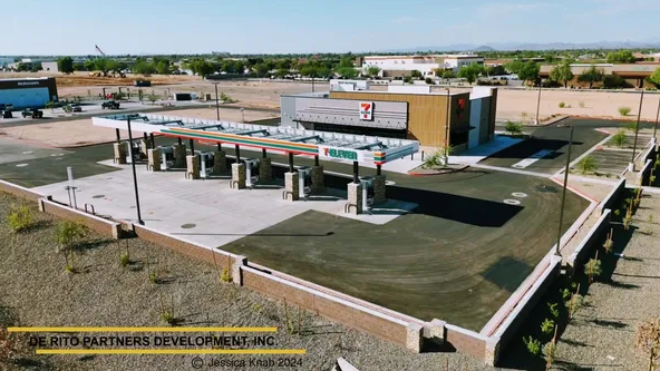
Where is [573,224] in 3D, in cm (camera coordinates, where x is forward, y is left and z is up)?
(3027, -1499, -240)

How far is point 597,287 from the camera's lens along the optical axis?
872 inches

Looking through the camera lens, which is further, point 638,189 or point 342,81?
point 342,81

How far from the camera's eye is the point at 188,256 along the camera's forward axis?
84.2ft

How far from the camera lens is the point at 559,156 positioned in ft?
164

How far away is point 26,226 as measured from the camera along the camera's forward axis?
1211 inches

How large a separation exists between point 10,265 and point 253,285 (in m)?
14.7

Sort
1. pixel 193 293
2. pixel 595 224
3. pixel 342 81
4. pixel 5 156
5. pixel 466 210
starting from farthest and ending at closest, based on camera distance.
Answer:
pixel 342 81
pixel 5 156
pixel 466 210
pixel 595 224
pixel 193 293

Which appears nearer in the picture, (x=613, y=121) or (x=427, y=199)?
(x=427, y=199)

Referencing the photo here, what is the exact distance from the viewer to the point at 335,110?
54.9 m

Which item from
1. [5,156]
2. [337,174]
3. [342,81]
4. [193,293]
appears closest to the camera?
[193,293]

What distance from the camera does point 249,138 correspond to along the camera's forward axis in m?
36.3

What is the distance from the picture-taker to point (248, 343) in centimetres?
1884

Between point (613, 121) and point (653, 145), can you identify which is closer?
point (653, 145)

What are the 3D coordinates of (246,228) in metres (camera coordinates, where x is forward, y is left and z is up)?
(29.72, 5.02, -2.63)

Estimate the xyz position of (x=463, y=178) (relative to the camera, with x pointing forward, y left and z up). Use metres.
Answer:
(41.94, -11.36, 0.57)

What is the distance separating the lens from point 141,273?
24.3m

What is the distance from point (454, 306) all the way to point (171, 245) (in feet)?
49.7

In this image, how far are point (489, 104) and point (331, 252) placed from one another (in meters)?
38.4

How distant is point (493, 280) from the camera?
22.9m

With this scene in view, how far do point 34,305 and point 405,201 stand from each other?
23.3 meters

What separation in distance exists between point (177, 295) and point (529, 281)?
52.8ft

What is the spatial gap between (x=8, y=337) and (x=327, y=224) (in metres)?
17.1
